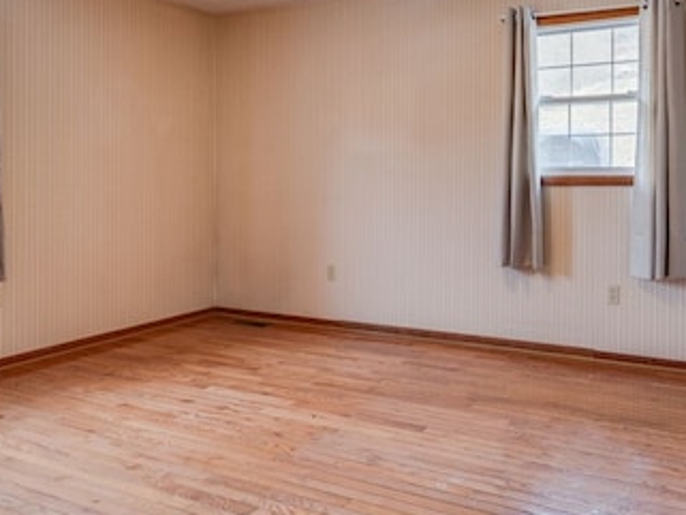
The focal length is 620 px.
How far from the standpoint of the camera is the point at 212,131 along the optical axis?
5.50m

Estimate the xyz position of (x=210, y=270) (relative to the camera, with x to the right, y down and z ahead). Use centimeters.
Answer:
(-108, 8, 565)

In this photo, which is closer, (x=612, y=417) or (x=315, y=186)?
(x=612, y=417)

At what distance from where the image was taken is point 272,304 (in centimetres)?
536

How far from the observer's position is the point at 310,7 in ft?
15.9

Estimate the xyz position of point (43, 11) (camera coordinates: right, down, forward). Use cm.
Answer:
(-188, -160, 422)

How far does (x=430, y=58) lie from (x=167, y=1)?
7.09ft

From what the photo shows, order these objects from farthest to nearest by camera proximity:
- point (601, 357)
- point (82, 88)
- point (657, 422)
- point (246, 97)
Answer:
point (246, 97) → point (82, 88) → point (601, 357) → point (657, 422)

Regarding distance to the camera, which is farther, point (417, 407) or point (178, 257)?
point (178, 257)

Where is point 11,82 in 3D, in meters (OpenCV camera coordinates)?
(-1.98, -1.10, 4.11)

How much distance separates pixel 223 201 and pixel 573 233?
305 centimetres

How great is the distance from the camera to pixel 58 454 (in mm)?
2937

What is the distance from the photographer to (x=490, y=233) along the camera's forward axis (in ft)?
13.7

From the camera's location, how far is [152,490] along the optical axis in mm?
2556

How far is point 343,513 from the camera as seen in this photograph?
226 centimetres

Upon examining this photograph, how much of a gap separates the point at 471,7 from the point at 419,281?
1970 mm

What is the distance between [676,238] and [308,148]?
9.32ft

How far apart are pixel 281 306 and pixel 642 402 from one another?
9.91 ft

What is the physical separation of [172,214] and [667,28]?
390 cm

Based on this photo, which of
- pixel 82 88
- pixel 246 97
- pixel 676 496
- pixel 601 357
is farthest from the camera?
pixel 246 97

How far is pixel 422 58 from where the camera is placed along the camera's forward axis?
14.2 feet

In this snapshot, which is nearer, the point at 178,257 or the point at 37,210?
the point at 37,210

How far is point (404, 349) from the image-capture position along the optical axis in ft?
14.1
